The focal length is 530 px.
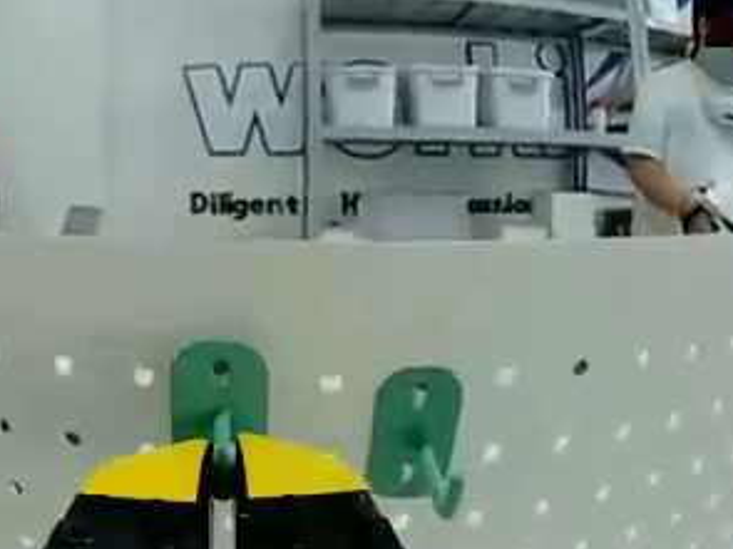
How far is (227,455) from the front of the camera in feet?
0.371

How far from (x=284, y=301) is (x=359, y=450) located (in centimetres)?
5.1

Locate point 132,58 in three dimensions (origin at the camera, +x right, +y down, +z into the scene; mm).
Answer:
(-1119, -1062, 2231)

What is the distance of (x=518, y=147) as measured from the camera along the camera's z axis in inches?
103.93

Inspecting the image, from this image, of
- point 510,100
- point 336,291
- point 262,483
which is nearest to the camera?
point 262,483

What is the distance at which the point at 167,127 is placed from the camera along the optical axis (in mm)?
2343

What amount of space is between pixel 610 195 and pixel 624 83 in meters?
0.624

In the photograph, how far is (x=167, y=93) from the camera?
230.5 cm

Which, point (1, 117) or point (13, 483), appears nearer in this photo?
point (13, 483)

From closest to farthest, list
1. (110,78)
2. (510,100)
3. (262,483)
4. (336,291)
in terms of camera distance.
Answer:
(262,483)
(336,291)
(510,100)
(110,78)

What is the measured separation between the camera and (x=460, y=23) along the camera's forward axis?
229.7cm

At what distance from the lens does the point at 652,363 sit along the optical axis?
0.159m

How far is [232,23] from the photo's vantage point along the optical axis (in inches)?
90.06

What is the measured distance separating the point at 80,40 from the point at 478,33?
1997 mm

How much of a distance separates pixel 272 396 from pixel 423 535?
0.074 m

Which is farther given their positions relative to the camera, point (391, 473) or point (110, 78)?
point (110, 78)

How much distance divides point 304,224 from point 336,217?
0.797 ft

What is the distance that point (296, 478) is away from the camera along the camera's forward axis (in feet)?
0.310

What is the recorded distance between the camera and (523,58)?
2.558 metres

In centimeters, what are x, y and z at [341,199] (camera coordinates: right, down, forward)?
(-11.9, -36.1, 254.4)

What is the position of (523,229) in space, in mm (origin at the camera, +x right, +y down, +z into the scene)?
(791, -197, 2550)

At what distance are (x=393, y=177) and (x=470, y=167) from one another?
0.412 m

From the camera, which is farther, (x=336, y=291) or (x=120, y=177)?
(x=120, y=177)
